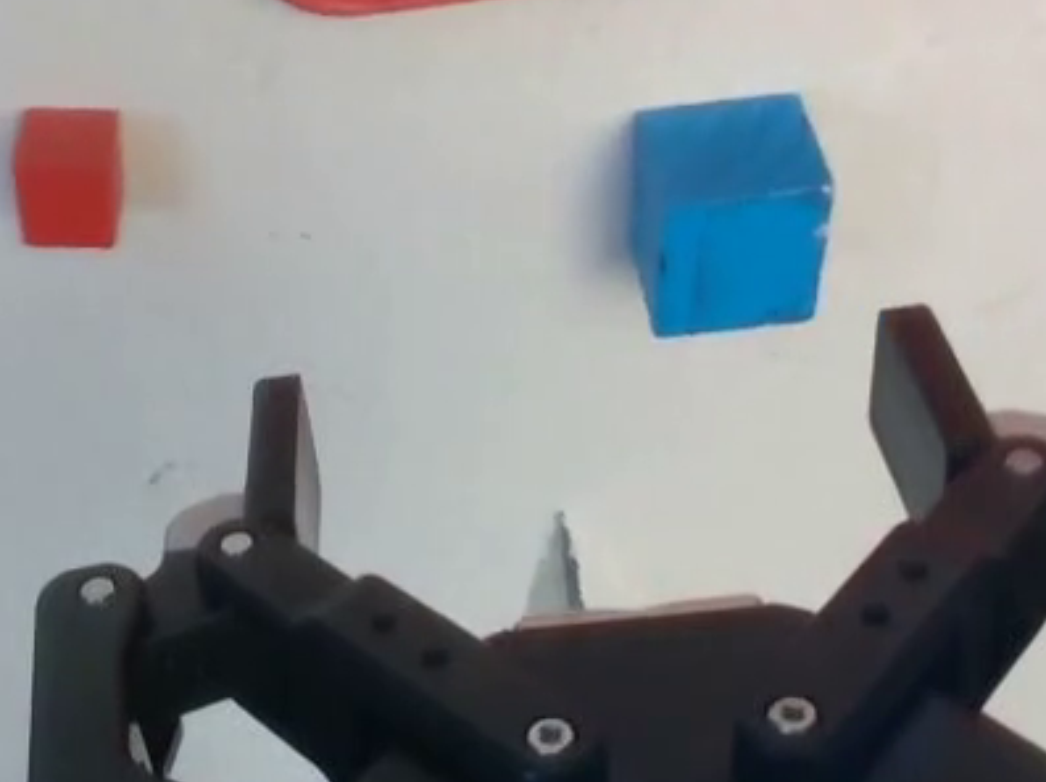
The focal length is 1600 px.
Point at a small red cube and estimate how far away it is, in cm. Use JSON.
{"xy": [69, 172], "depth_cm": 46.2}
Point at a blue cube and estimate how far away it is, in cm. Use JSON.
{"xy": [731, 175], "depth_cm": 46.0}
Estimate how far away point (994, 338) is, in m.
0.557
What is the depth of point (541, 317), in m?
0.543
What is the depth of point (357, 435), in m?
0.581
